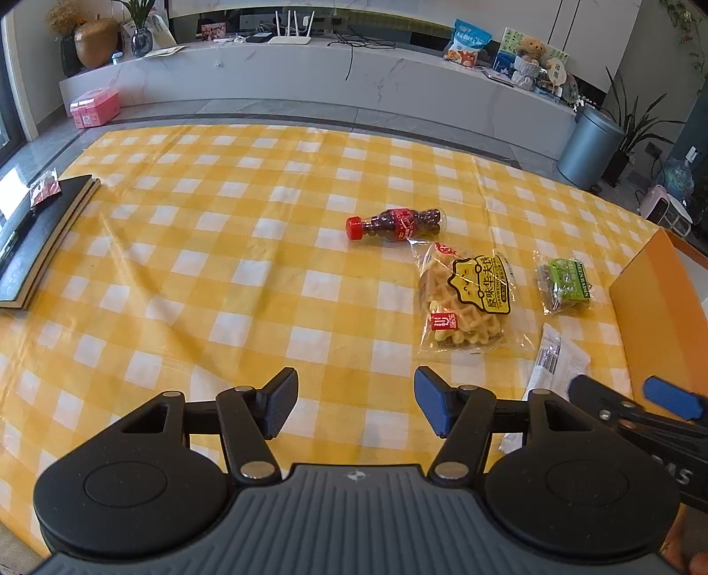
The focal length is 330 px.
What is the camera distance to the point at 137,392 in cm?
20.1

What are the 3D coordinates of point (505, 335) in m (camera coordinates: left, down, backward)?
(-0.128, 0.037, -0.271)

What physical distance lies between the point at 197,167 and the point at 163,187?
5.2cm

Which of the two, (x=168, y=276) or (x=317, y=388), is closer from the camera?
(x=317, y=388)

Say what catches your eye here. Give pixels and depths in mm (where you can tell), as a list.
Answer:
- pink box [95,105]
- dark book [40,238]
- small cola bottle [394,224]: 302 mm
- white packet [557,363]: 246 mm
- white TV bench [310,75]: 1295 mm
- grey bin [587,148]: 1198 mm

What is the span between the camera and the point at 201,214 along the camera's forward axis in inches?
12.31

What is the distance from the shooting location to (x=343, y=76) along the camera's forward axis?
1294 mm

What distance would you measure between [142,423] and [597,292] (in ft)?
1.41

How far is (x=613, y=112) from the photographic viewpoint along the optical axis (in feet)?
4.35

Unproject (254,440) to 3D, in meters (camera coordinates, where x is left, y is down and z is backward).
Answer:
(0.024, 0.034, -0.068)

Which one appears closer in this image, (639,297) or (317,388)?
(317,388)

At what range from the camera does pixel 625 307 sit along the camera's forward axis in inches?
11.39

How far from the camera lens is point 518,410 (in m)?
0.09

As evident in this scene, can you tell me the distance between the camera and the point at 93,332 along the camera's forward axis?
0.22 metres

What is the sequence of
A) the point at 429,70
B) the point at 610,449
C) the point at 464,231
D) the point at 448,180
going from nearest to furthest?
the point at 610,449, the point at 464,231, the point at 448,180, the point at 429,70

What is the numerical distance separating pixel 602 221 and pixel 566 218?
100 millimetres

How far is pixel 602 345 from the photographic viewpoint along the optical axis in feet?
0.91

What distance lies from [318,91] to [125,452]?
165.1cm
